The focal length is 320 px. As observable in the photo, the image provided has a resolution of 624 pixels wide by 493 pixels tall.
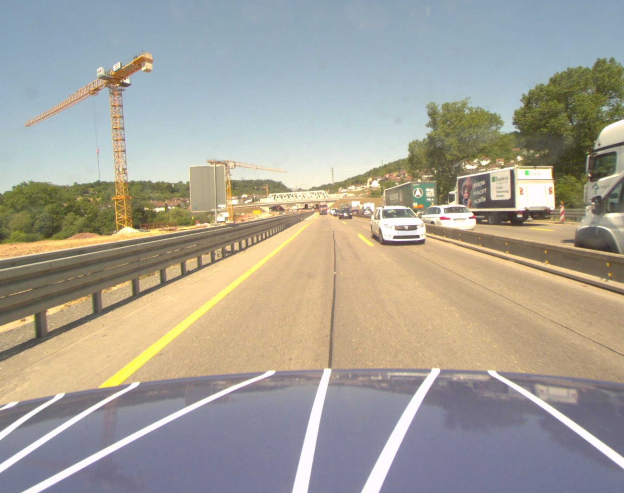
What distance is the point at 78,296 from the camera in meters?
5.08

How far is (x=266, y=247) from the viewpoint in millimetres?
14436

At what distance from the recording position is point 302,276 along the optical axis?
794 cm

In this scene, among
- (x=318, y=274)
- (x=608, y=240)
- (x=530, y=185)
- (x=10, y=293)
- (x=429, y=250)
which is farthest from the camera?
(x=530, y=185)

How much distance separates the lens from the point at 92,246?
36.7 metres

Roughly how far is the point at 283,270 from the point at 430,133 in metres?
62.0

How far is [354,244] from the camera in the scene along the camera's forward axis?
1397cm

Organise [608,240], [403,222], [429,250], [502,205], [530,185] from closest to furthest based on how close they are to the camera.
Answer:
1. [608,240]
2. [429,250]
3. [403,222]
4. [530,185]
5. [502,205]

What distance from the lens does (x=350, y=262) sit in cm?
958

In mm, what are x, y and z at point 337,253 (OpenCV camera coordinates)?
(959, 205, 11491)

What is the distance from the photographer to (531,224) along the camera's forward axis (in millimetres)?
20633

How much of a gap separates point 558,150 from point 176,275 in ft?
222

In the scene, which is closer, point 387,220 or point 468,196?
point 387,220

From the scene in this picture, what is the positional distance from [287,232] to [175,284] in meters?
14.1

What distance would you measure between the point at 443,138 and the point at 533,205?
148ft

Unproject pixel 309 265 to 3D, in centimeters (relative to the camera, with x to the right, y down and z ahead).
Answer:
(-3, 51, 934)

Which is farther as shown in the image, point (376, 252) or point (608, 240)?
point (376, 252)

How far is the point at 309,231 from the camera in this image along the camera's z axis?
73.1 feet

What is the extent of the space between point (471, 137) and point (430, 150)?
827 cm

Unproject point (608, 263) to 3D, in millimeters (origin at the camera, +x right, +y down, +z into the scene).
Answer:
(4829, 270, 5014)

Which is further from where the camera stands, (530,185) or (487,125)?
(487,125)

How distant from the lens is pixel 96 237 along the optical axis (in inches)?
1785

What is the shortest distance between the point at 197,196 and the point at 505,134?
210 feet
